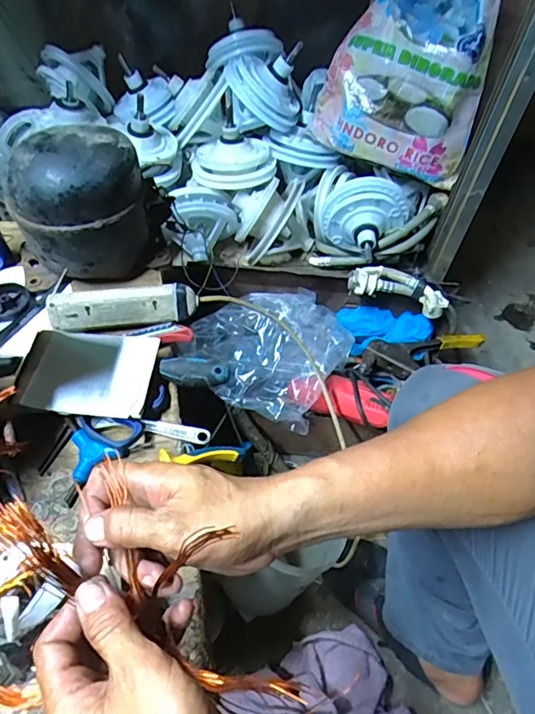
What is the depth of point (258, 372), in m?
0.69
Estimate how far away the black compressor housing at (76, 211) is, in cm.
60.0
